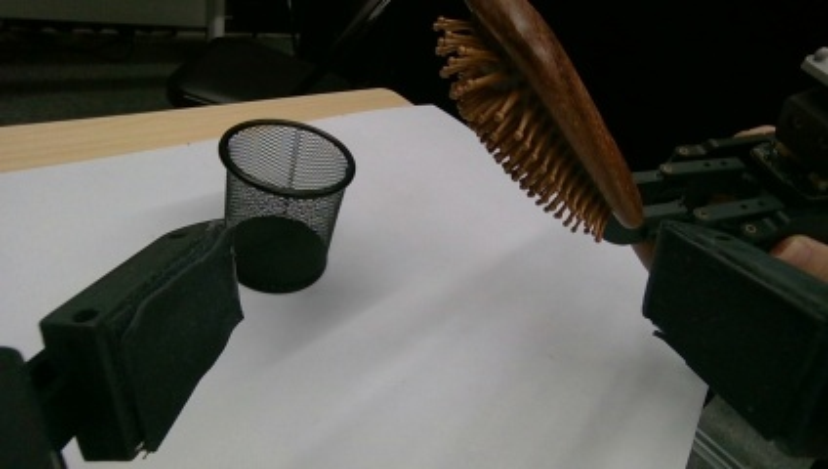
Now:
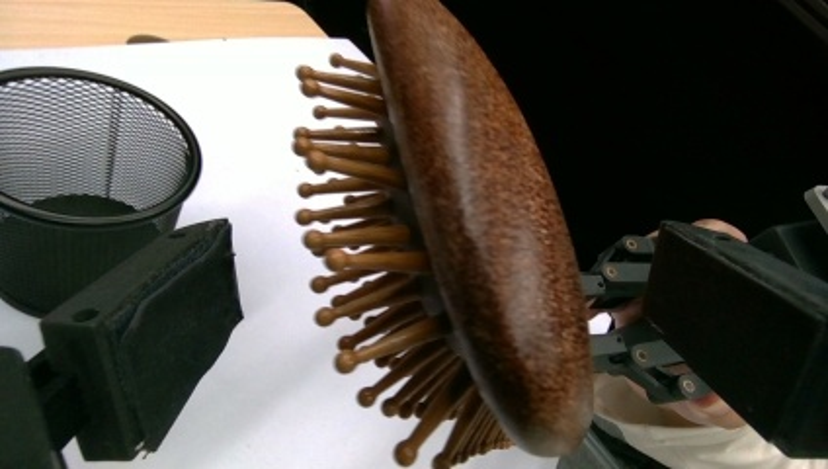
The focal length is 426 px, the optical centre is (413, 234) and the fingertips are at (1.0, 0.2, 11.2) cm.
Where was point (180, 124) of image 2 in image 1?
[339, 144]
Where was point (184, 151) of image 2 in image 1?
[341, 161]
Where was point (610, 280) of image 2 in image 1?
[667, 173]
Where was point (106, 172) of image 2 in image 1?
[289, 179]
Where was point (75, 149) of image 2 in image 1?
[272, 168]
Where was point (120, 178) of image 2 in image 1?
[297, 181]
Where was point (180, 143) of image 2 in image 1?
[338, 157]
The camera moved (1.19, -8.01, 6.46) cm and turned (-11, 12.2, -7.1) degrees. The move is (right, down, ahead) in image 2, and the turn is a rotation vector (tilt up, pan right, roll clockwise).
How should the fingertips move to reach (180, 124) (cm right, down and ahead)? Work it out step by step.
Match in image 1: (339, 144)
Lens distortion: small
Without the rotation = (339, 144) rotated by (11, -12.2, 7.1) degrees = (251, 29)
Parallax in y = 29 - 124 = -95 px
Pixels from centre = 29 - 234 = -205 px
Depth = (focal length * move down - pixels from centre * move ahead) / parallax = (426 * (-8.01) - (-205) * 6.46) / (-95) = (-3412.26 - (-1324.3)) / (-95) = -2087.96 / (-95) = 22.0 cm
Right of the camera = (x - centre x) * depth / focal length = (180 - 413) * 22.0 / 426 = -12.0 cm
Down from the camera = (y - centre y) * depth / focal length = (124 - 234) * 22.0 / 426 = -5.7 cm
Offset = (right, down, depth) - fingertips = (-12.0, -5.7, 22.0) - (1.0, 0.2, 11.2) = (-13.0, -5.9, 10.8) cm
Between the fingers? no
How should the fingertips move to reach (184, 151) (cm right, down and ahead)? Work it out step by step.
Match in image 1: (341, 161)
Lens distortion: small
Without the rotation = (341, 161) rotated by (11, -12.2, 7.1) degrees = (252, 50)
Parallax in y = 50 - 151 = -101 px
Pixels from centre = 50 - 234 = -184 px
Depth = (focal length * move down - pixels from centre * move ahead) / parallax = (426 * (-8.01) - (-184) * 6.46) / (-101) = (-3412.26 - (-1188.64)) / (-101) = -2223.62 / (-101) = 22.0 cm
Right of the camera = (x - centre x) * depth / focal length = (184 - 413) * 22.0 / 426 = -11.8 cm
Down from the camera = (y - centre y) * depth / focal length = (151 - 234) * 22.0 / 426 = -4.3 cm
Offset = (right, down, depth) - fingertips = (-11.8, -4.3, 22.0) - (1.0, 0.2, 11.2) = (-12.8, -4.5, 10.8) cm
Between the fingers? no
